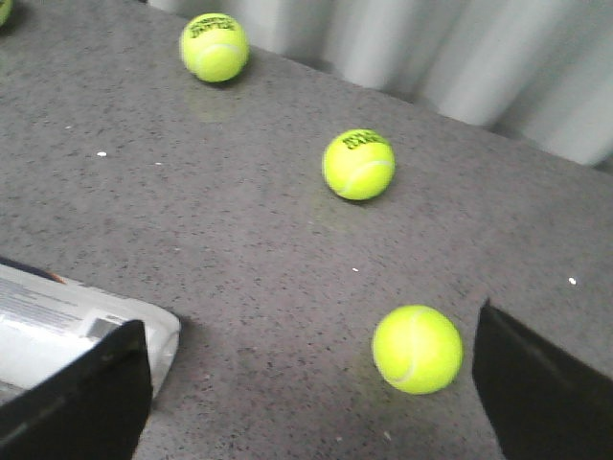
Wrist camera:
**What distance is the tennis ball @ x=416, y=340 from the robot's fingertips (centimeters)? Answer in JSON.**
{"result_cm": 25.1}

